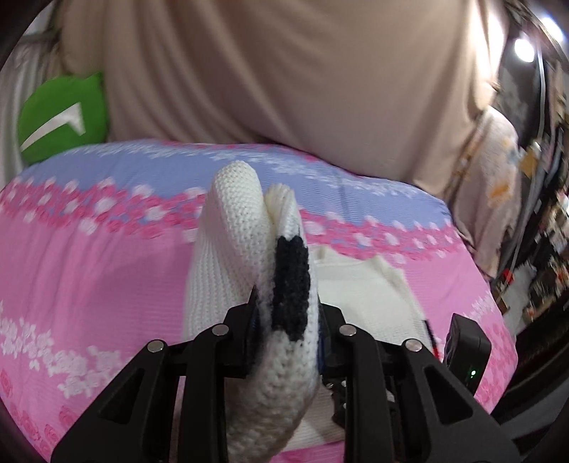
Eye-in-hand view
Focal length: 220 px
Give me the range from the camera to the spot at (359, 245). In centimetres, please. about 42.7 cm
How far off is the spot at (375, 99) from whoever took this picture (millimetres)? about 489 mm
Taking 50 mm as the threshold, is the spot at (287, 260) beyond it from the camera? yes
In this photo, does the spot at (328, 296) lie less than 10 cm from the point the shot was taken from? no
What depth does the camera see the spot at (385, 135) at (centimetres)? about 57.5 cm
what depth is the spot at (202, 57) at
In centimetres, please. about 39.2 cm
